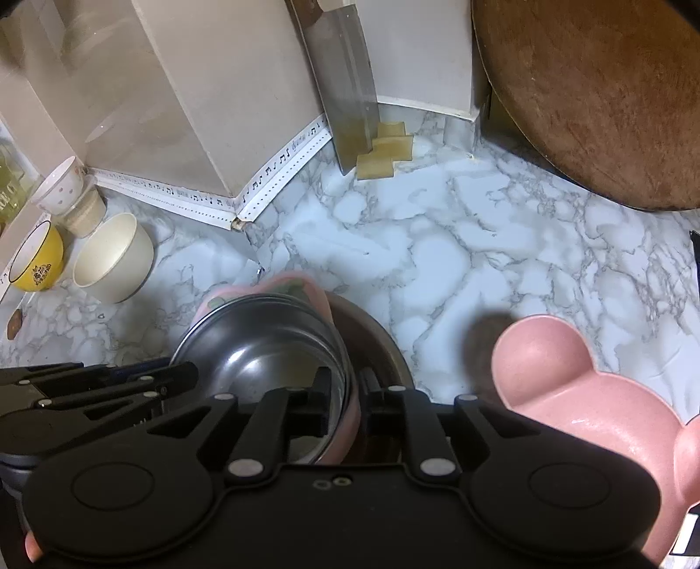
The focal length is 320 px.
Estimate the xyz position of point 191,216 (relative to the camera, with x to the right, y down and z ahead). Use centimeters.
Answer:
(-15.5, -8.4, 30.3)

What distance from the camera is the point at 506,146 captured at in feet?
1.190

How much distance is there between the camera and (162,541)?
0.107 ft

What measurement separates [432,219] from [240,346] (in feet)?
0.742

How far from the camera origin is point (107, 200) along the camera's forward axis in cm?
47.1

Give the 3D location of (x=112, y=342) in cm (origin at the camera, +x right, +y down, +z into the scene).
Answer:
(-26.9, 5.2, 30.9)

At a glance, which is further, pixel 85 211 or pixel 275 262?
pixel 85 211

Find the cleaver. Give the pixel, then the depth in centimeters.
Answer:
(348,83), 30.2 centimeters

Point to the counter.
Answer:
(460, 245)

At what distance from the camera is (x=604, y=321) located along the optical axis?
22.8 centimetres

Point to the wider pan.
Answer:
[381,346]

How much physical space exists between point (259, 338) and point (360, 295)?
0.391ft

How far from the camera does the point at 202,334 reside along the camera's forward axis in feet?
0.594

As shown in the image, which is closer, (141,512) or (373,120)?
(141,512)

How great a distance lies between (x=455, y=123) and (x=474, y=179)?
7.4 centimetres

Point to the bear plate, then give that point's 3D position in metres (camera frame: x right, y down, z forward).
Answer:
(582,394), at (0.157, 0.064, 0.164)

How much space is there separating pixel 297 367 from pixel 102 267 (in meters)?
0.357

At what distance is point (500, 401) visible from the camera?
217mm

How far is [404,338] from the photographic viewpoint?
0.846ft

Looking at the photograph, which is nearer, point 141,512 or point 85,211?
point 141,512

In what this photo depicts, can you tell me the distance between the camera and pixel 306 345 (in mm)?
180
